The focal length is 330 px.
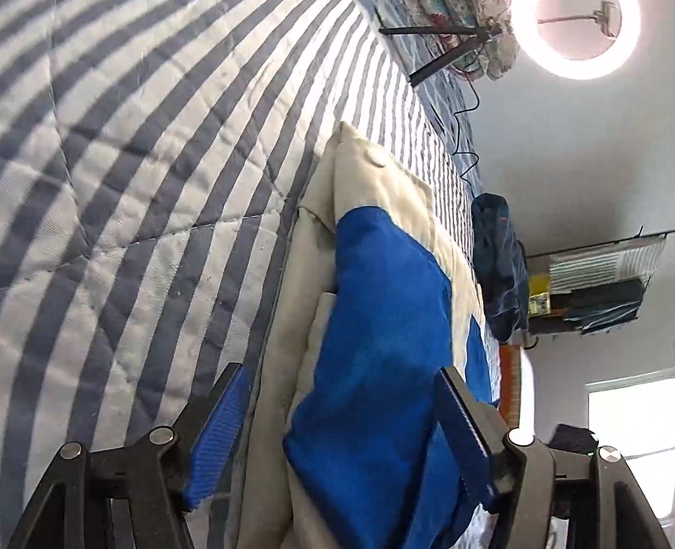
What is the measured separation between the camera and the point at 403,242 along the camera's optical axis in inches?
6.85

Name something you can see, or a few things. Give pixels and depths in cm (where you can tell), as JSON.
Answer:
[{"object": "ring light", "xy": [576, 14]}, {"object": "striped bedspread", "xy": [111, 212], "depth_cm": 10.0}]

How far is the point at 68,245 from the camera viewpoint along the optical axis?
0.278ft

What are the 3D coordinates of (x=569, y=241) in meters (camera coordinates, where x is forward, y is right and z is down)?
(2.261, 1.930, -0.291)

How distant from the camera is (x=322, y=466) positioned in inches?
4.52

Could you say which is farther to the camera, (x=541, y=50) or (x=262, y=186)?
(x=541, y=50)

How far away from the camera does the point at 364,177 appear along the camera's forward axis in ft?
0.617

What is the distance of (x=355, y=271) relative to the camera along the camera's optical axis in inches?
5.91

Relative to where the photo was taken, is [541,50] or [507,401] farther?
[507,401]

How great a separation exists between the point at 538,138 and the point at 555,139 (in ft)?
0.392

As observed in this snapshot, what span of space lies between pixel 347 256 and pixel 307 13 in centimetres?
25.9

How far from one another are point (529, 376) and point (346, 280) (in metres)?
2.655

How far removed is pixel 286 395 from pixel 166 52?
181 millimetres

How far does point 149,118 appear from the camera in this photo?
114 mm

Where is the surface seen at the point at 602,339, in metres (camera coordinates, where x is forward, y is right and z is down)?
(2.822, 3.017, 0.716)

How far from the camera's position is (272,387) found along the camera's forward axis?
14.9 cm

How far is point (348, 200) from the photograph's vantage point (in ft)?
0.593

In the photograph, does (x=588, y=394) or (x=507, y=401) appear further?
(x=588, y=394)
